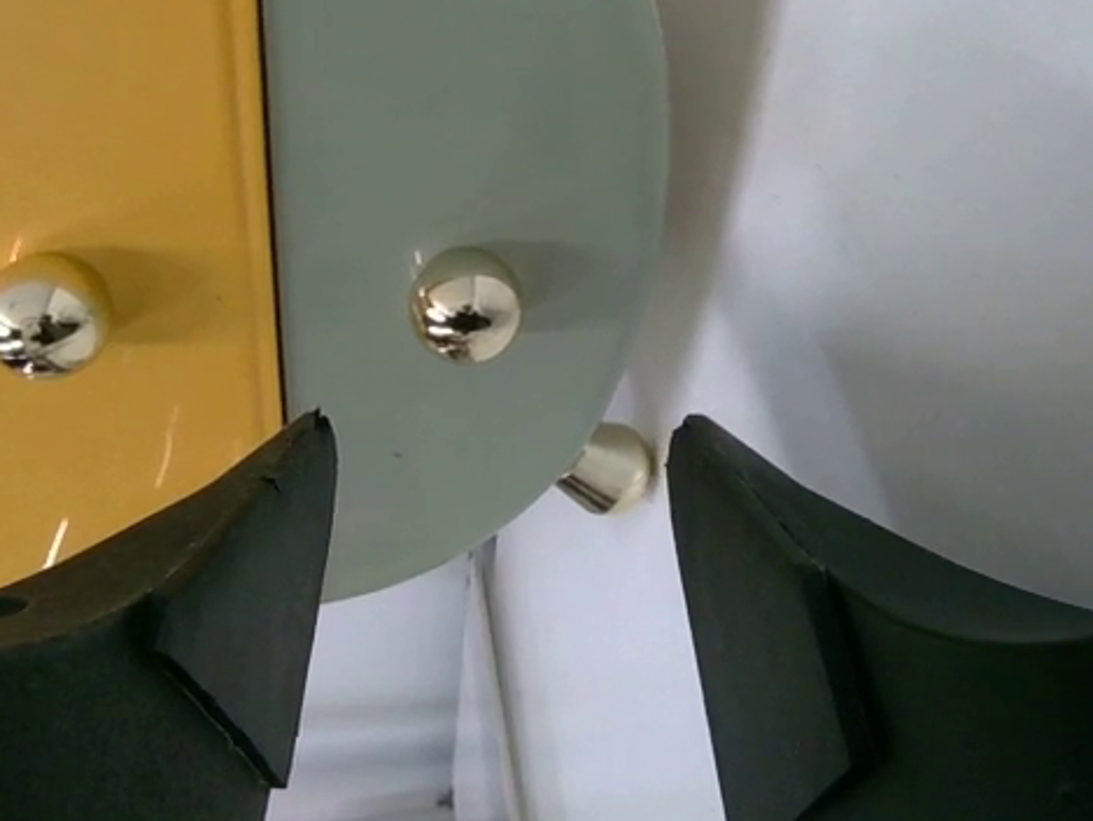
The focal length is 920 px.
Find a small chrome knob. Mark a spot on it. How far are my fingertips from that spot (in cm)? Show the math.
Where the fingertips would meet: pixel (500, 434), depth: about 14.9 cm
Small chrome knob: pixel (47, 313), depth: about 16.2 cm
Forward = object depth - fingertip depth = 16.2 - 14.9 = 1.3 cm
Right of the fingertips: about -8.1 cm
Down from the fingertips: about -1.9 cm
Distance = sqrt(forward^2 + right^2 + down^2) = sqrt(1.3^2 + (-8.1)^2 + (-1.9)^2) = 8.4 cm
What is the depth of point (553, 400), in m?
0.206
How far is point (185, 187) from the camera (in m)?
0.163
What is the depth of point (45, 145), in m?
0.156
